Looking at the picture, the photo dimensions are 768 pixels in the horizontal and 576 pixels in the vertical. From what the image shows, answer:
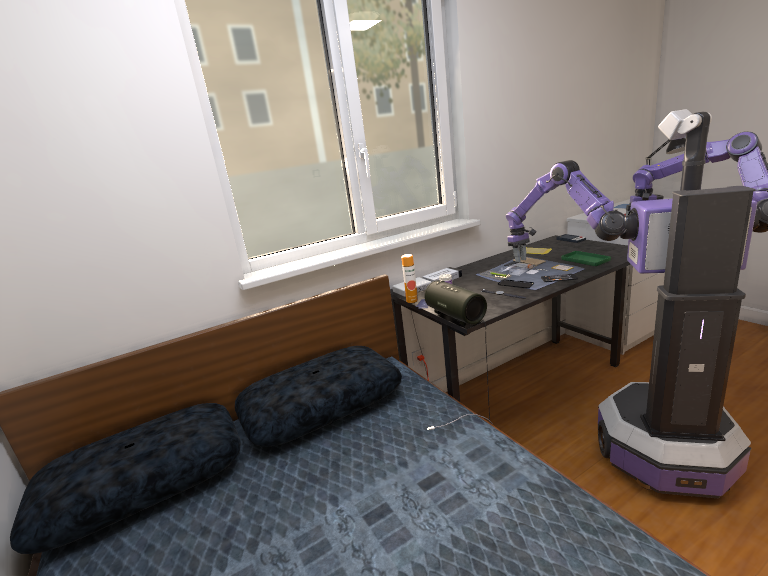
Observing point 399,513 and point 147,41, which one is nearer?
point 399,513

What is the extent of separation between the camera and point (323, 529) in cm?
114.6

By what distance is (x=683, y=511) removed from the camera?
156.9cm

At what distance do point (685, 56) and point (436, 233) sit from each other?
2188mm

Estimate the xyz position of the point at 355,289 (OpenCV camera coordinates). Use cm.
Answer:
(-13.0, 0.7, 188.6)

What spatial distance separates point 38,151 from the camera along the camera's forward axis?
4.304ft

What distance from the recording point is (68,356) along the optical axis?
1.478m

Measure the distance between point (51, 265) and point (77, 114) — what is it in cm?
50.6

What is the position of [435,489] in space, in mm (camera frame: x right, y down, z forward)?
(153, 597, 1224)

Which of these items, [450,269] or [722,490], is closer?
[722,490]

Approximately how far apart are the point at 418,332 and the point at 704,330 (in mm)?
1260

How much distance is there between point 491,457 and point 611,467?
2.787 feet

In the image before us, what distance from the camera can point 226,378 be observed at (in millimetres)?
1674

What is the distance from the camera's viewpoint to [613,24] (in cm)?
251.9

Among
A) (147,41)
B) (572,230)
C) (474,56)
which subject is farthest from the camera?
(572,230)

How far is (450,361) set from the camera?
5.785 ft

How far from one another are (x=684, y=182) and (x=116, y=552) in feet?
7.066

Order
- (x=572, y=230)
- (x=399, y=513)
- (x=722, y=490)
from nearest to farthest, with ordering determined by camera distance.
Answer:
(x=399, y=513)
(x=722, y=490)
(x=572, y=230)

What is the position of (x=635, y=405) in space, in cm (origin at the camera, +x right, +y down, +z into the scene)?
(109.0, 50.9, 179.0)

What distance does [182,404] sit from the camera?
1608 millimetres

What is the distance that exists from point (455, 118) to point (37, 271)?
6.269 feet

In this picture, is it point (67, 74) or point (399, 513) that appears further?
point (67, 74)

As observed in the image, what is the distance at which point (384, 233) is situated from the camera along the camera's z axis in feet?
6.986
